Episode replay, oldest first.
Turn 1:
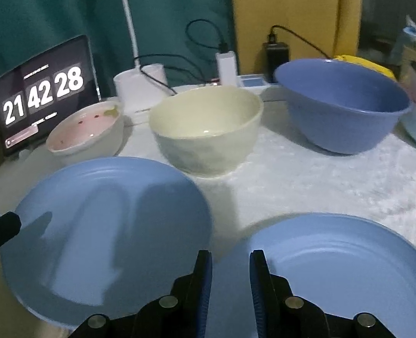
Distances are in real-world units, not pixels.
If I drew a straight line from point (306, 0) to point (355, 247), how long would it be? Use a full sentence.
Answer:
As the crow flies, point (306, 0) to point (355, 247) is 37.4 centimeters.
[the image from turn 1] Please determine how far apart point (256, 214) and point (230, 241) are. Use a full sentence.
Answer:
The distance separating point (256, 214) and point (230, 241) is roughly 3.6 centimeters.
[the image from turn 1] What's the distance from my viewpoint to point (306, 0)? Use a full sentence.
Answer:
Point (306, 0) has a depth from the camera of 29.5 centimeters.
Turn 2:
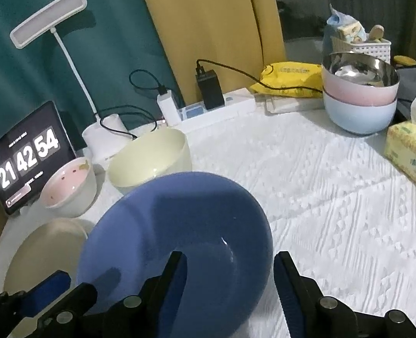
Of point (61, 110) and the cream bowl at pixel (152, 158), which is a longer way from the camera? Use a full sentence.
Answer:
Seen from the camera, of point (61, 110) and the cream bowl at pixel (152, 158) the further one is point (61, 110).
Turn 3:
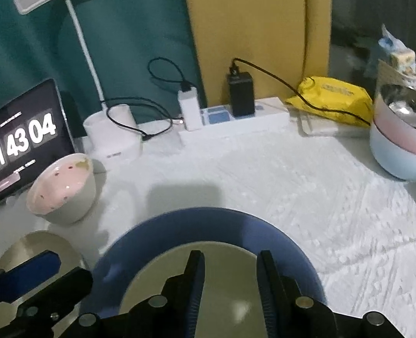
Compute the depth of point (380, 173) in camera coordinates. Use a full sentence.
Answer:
Point (380, 173) has a depth from the camera of 26.9 centimeters.
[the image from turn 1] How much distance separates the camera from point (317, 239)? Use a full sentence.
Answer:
The range from the camera to point (317, 239) is 16.1 centimeters.
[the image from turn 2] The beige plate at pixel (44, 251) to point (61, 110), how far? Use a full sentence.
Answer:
The Euclidean distance from the beige plate at pixel (44, 251) to point (61, 110) measures 35.3 centimeters.
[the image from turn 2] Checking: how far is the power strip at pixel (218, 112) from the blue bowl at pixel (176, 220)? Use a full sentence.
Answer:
From the power strip at pixel (218, 112) to the blue bowl at pixel (176, 220) it is 26.1 centimeters.
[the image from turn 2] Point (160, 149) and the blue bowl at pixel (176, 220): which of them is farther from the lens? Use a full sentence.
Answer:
Between point (160, 149) and the blue bowl at pixel (176, 220), the object deeper in the scene is point (160, 149).
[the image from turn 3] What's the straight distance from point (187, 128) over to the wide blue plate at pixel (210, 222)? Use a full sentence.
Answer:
The distance from point (187, 128) to the wide blue plate at pixel (210, 222) is 22.4 centimeters.
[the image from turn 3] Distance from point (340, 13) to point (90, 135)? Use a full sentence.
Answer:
The distance separating point (90, 135) and point (340, 13) is roughly 61.5 centimeters.
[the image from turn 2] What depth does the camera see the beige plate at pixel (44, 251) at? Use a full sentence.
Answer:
From the lens, the beige plate at pixel (44, 251) is about 29.0 centimeters away.
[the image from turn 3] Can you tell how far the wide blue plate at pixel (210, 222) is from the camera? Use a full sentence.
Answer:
The camera is separated from the wide blue plate at pixel (210, 222) by 17.8 centimeters.
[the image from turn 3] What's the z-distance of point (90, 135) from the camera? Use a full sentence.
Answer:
The distance from the camera to point (90, 135) is 38.6 centimeters.
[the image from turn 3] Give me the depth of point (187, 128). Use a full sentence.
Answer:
Point (187, 128) sits 37.3 centimeters from the camera.
